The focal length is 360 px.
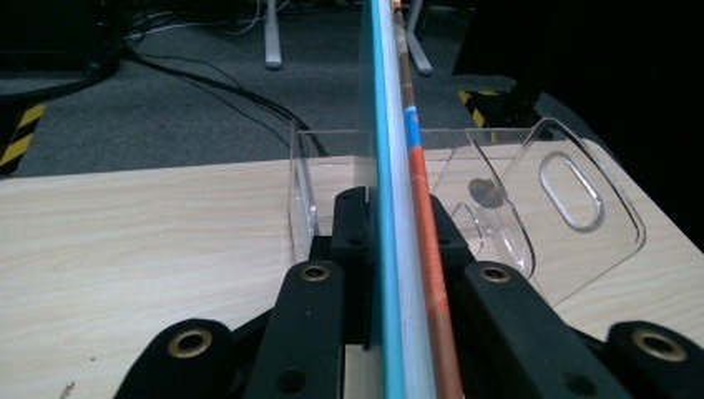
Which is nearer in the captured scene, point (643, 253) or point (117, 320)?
point (117, 320)

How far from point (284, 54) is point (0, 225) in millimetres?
1604

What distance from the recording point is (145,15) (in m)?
1.766

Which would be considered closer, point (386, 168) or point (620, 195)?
point (386, 168)

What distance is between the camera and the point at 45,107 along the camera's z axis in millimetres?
1308

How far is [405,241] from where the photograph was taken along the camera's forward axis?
0.246 feet

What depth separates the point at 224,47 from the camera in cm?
172.1

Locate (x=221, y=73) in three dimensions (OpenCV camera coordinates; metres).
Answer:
(-0.577, -0.556, 1.587)

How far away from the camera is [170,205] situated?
14.92 inches

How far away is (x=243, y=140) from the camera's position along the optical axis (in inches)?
53.63

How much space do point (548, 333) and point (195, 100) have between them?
1.604m

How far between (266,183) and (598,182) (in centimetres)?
32.5

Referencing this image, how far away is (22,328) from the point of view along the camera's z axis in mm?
287

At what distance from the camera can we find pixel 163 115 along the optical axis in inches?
54.22

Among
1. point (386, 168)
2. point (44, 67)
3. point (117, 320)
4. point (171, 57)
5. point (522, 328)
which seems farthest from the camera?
point (171, 57)

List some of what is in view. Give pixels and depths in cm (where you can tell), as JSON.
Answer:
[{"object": "box", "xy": [533, 206], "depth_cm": 36.5}, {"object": "book", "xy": [391, 125]}]

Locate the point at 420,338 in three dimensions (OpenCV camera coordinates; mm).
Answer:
(12, 25, 64)

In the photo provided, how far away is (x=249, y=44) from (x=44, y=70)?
0.832 m
